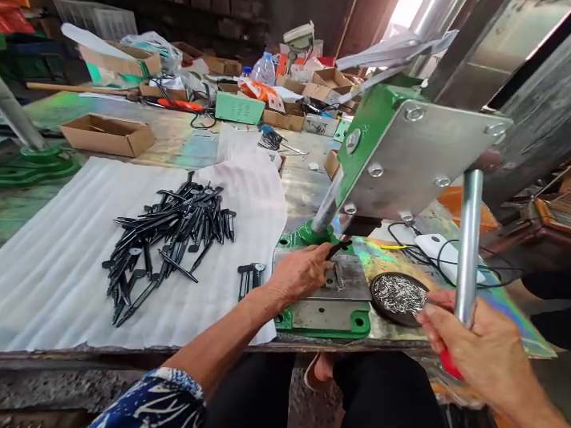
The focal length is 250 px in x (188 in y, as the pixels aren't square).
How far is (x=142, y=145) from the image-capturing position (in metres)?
0.67

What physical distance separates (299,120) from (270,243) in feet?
2.48

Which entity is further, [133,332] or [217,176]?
[217,176]

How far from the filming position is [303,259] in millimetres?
312

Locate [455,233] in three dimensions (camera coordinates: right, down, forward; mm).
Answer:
(446, 70, 637)

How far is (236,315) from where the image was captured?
0.26 m

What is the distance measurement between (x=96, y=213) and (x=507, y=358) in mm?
603

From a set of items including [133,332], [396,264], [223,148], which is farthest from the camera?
[223,148]

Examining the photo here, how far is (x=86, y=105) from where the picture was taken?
0.85 metres

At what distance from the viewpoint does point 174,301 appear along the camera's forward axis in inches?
14.81

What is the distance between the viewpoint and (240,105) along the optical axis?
2.942ft

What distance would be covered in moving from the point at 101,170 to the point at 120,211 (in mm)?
151

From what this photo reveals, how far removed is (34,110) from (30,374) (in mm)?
961

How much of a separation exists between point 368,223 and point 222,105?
85.9cm

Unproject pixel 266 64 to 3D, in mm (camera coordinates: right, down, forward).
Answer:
(-74, -818, 1047)

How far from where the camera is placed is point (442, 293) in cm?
25.4

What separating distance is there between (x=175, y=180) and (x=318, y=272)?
18.25 inches

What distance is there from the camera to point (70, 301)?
1.157 feet

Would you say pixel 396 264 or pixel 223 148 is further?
pixel 223 148

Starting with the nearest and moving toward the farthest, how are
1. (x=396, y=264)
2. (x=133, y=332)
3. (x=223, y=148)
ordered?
(x=133, y=332) → (x=396, y=264) → (x=223, y=148)

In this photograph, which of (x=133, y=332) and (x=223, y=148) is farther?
(x=223, y=148)

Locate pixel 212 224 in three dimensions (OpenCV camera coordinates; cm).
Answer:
(-14.0, 2.7, 49.7)

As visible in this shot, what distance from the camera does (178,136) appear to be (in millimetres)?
780
